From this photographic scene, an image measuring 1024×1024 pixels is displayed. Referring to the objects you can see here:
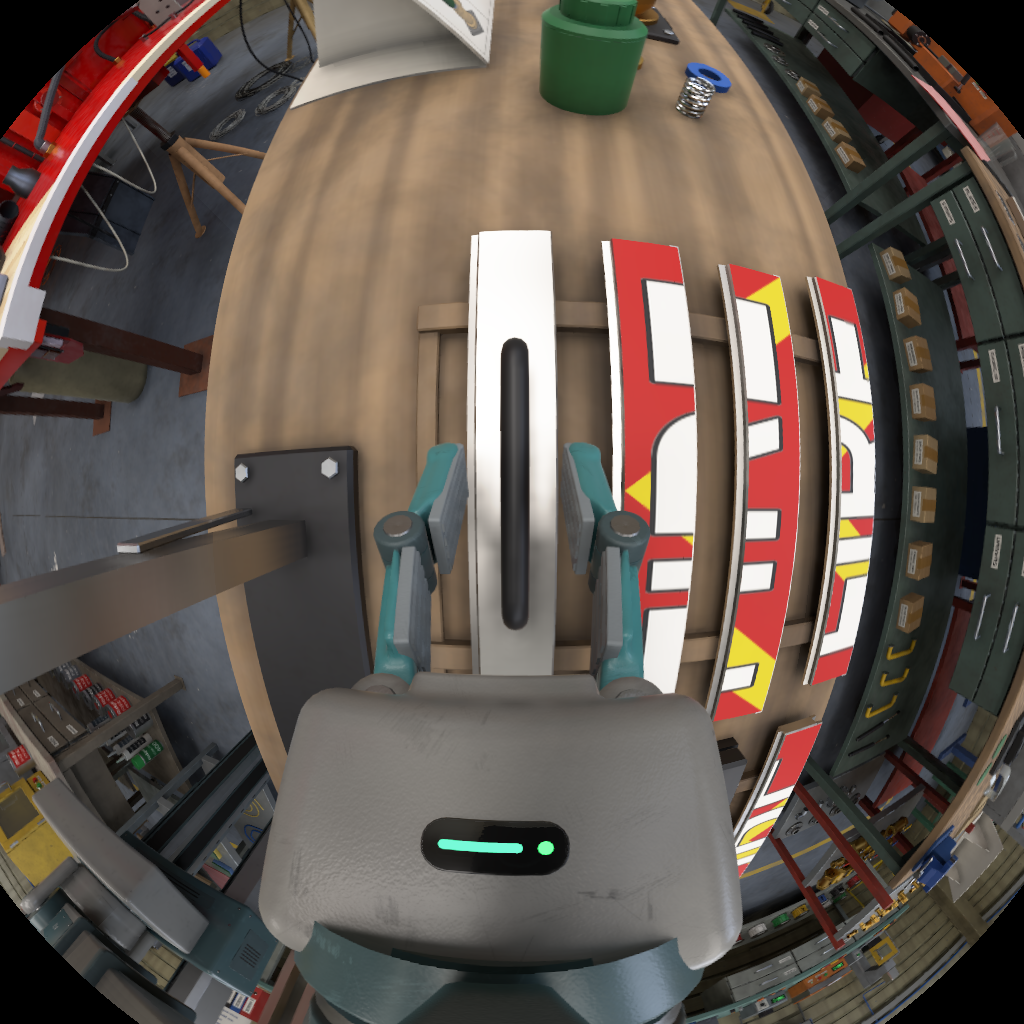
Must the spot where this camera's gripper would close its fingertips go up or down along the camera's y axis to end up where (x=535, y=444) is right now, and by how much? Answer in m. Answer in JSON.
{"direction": "up", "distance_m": 0.025}

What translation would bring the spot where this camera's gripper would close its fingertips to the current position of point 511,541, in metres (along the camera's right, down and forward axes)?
(-0.001, 0.019, 0.016)

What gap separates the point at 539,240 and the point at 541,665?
22.7 cm

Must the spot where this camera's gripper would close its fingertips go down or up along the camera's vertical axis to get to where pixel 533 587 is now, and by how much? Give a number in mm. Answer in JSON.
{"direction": "down", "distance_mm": 45}

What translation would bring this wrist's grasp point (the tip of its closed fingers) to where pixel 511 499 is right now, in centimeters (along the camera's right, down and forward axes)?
(-0.1, 0.2, 1.4)

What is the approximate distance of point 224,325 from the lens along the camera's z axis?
197 millimetres

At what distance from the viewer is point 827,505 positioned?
0.198 meters

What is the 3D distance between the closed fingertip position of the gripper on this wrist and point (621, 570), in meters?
0.057

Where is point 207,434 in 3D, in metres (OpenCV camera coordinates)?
(-0.214, -0.055, 0.205)

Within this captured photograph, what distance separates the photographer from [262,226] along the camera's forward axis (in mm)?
187

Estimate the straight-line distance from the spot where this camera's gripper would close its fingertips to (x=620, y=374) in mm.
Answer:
90

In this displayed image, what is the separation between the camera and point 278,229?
188 millimetres

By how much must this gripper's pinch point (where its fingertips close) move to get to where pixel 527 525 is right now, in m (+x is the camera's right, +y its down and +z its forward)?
(0.006, 0.013, 0.017)

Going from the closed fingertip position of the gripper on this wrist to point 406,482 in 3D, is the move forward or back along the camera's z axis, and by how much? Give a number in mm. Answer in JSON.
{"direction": "forward", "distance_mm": 68}

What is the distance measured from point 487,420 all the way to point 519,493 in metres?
0.048

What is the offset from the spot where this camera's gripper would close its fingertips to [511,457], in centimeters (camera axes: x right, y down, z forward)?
(-0.1, -1.4, 1.2)

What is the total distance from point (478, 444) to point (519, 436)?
3.7cm

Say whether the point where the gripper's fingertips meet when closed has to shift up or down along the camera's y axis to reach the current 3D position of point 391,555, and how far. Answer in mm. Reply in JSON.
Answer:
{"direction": "down", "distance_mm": 19}

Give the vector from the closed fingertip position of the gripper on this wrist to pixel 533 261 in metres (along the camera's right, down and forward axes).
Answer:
(0.011, -0.123, 0.032)

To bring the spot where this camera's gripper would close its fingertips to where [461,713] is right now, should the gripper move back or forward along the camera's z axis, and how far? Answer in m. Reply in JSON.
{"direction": "back", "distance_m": 0.084}
